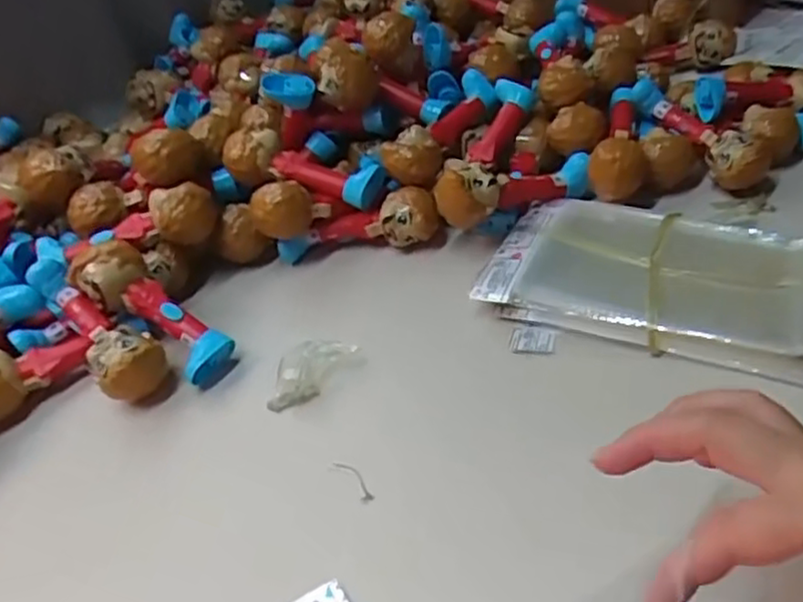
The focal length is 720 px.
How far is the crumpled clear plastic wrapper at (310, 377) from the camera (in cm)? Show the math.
Edge pixels: (332, 341), (269, 410)
Actual size ≈ 6.2 cm
Apparent size = √((332 - 269)² + (410 - 341)²) = 93 px
Depth = focal length · actual size / apparent size = 720 · 6.2 / 93 = 48.0 cm
